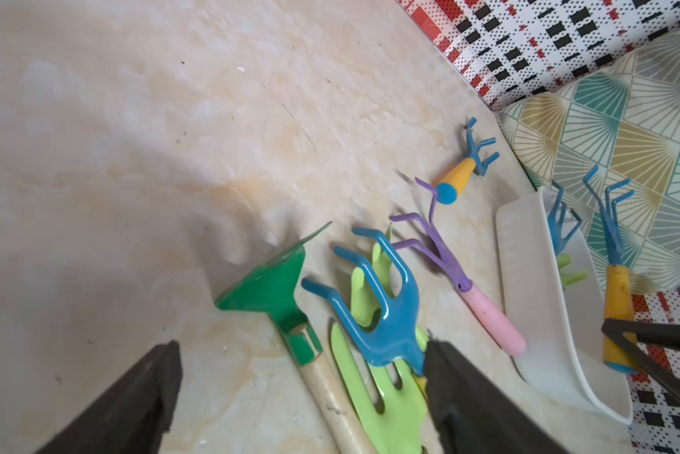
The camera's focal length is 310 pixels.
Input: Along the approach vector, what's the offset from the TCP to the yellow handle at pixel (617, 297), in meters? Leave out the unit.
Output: 0.178
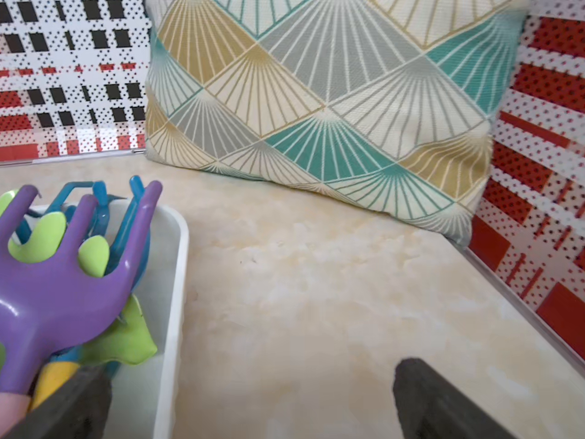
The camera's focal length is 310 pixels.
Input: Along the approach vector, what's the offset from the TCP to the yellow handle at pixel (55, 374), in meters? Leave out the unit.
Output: 0.030
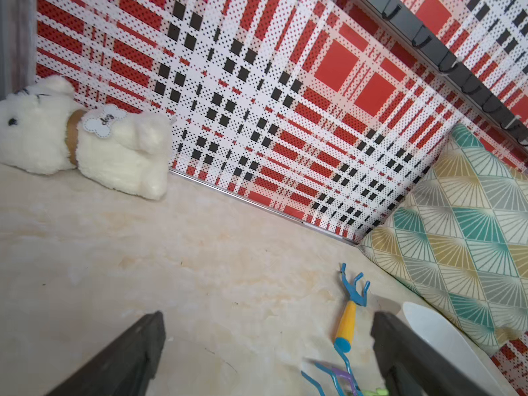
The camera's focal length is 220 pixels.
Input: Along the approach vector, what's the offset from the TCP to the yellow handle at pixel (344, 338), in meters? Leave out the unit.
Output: 0.160
